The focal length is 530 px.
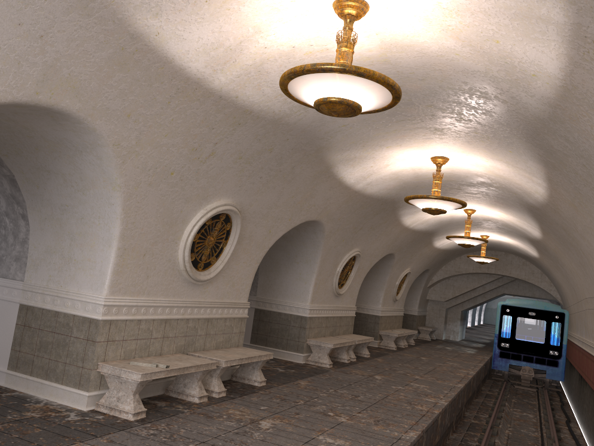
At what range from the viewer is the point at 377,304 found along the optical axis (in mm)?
16769

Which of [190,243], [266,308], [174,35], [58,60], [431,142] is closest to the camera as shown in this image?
[58,60]

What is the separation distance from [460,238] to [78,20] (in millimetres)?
10591

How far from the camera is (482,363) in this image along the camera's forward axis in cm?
1592

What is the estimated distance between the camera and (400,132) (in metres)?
7.62

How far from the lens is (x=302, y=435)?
5885 millimetres

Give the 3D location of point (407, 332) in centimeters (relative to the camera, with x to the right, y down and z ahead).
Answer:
(370, 366, 1771)

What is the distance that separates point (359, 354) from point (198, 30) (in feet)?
35.3

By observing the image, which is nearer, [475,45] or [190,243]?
[475,45]

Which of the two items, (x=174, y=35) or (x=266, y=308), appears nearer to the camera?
(x=174, y=35)

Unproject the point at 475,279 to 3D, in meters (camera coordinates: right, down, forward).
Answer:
(7.66, 2.44, 22.78)

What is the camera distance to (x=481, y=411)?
45.5 feet

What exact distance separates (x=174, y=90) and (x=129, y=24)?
97 centimetres

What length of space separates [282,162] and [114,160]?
2.72 metres

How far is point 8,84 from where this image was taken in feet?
13.3

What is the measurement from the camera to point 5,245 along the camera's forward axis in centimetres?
659

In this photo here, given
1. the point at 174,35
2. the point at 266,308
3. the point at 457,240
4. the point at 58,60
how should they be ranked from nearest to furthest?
1. the point at 58,60
2. the point at 174,35
3. the point at 266,308
4. the point at 457,240

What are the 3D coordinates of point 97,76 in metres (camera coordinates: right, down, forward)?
(-1.69, -1.24, 4.52)

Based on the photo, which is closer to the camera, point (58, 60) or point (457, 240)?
point (58, 60)

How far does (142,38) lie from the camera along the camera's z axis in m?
4.42

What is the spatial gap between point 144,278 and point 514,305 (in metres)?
14.5

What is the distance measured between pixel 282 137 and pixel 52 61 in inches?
127

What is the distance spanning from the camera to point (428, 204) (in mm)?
8495
